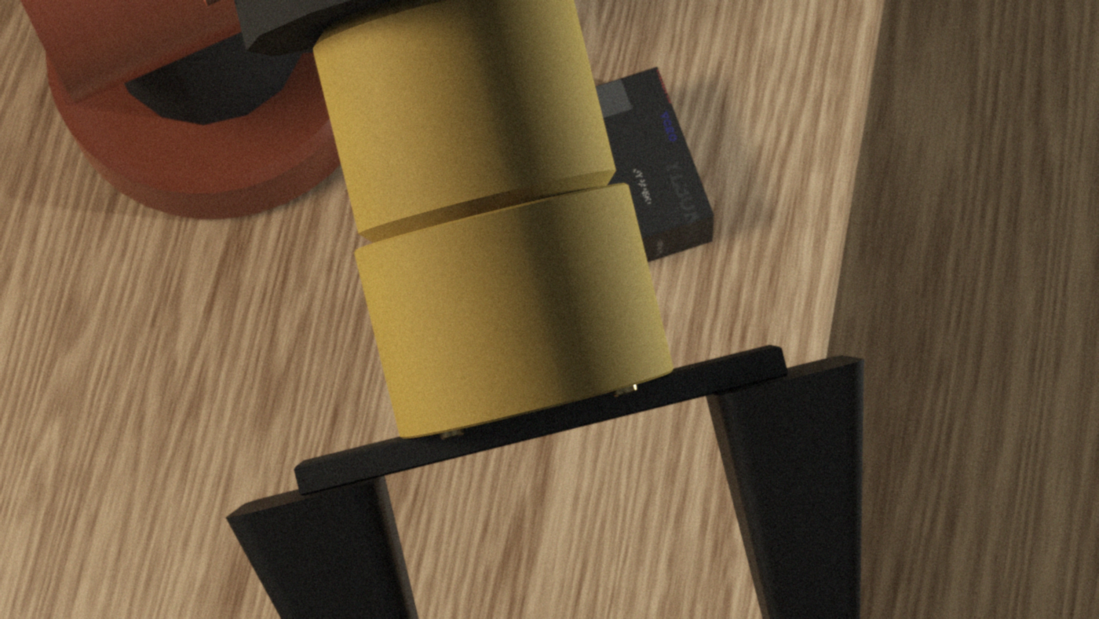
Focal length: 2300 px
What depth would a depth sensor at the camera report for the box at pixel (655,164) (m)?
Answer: About 0.888 m.
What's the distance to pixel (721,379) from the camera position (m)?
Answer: About 0.447 m.
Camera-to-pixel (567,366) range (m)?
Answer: About 0.428 m.
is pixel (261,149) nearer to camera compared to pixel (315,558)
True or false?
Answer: False.
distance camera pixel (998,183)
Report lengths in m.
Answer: About 1.769 m.
